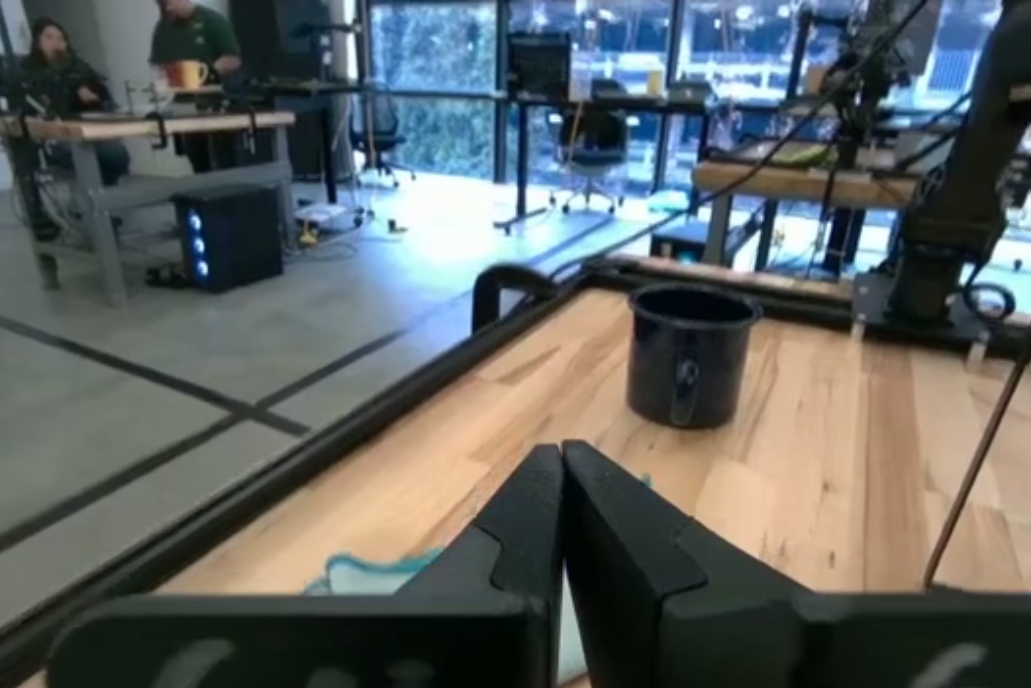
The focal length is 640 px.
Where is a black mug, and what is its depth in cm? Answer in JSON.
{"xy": [673, 365], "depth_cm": 47.9}
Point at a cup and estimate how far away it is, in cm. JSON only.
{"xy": [185, 71], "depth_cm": 317.2}
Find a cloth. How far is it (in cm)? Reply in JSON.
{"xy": [355, 577], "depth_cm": 32.2}
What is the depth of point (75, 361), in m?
2.50
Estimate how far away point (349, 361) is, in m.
2.55
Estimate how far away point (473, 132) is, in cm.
480.7
